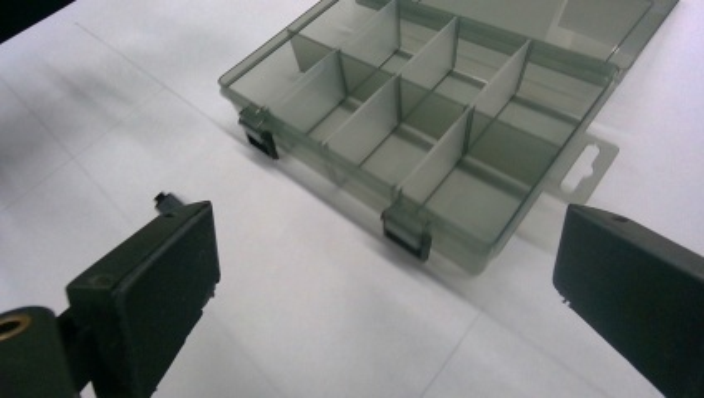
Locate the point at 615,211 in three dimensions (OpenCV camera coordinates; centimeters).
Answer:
(14.0, 0.7, 19.0)

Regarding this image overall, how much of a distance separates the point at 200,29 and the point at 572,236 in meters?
0.376

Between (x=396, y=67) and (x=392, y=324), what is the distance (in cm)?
18.8

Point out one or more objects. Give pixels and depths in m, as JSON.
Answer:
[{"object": "box", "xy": [415, 125], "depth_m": 0.231}]

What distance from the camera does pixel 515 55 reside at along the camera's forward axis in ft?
0.659

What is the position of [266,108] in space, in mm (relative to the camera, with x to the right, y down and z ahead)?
(-49, -52, 210)

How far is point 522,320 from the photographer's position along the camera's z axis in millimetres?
171

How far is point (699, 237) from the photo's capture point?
17.6 centimetres

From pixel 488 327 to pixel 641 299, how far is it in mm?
110

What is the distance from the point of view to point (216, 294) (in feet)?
0.669

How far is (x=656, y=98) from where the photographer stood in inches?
8.74

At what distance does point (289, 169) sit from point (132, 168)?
12.6 cm

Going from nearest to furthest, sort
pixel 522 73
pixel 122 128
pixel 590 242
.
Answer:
pixel 590 242
pixel 522 73
pixel 122 128

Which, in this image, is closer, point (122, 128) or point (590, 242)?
point (590, 242)

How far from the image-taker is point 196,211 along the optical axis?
8.5 centimetres

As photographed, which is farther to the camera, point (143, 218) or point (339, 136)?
point (143, 218)

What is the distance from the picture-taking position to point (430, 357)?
16.9cm

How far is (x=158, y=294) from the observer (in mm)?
68
